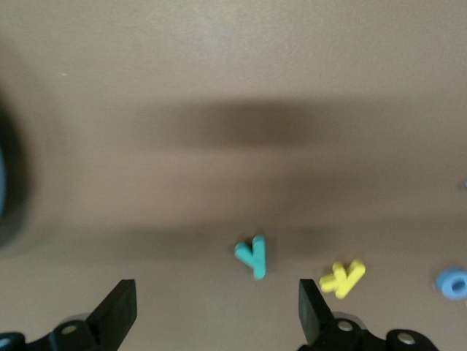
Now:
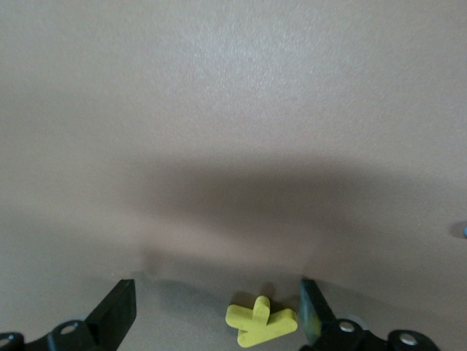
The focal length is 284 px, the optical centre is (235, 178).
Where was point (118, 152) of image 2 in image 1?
[220, 195]
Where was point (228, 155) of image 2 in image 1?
[297, 178]
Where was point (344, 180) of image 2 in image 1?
[379, 173]
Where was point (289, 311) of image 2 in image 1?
[357, 262]
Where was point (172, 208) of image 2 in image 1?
[266, 221]
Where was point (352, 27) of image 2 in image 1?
[366, 73]
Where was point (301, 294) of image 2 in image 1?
on the gripper
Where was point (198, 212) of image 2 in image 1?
[284, 219]
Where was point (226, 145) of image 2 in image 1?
[294, 172]
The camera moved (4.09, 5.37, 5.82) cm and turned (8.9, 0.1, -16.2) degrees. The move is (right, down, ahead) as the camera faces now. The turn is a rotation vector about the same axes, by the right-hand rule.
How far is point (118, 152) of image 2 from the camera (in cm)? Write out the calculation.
Match in image 1: (220, 195)
Lens distortion: small
Without the rotation = (220, 195) rotated by (-8.9, -0.1, 16.2) degrees = (209, 234)
Disparity in x = 209 − 118 = 91 px
Pixels from centre = 209 − 235 = -26 px
Depth = (focal length × move right − pixels from centre × move ahead) / disparity = (284 × 4.09 − (-26) × 5.82) / 91 = (1161.56 − (-151.32)) / 91 = 1312.88 / 91 = 14.4 cm
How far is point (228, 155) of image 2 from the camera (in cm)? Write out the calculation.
Match in image 1: (297, 178)
Lens distortion: small
Without the rotation = (297, 178) rotated by (-8.9, -0.1, 16.2) degrees = (289, 240)
Disparity in y = 240 − 155 = 85 px
Pixels from centre = 240 − 178 = 62 px
Depth = (focal length × move down − pixels from centre × move ahead) / disparity = (284 × 5.37 − 62 × 5.82) / 85 = (1525.08 − 360.84) / 85 = 1164.24 / 85 = 13.7 cm
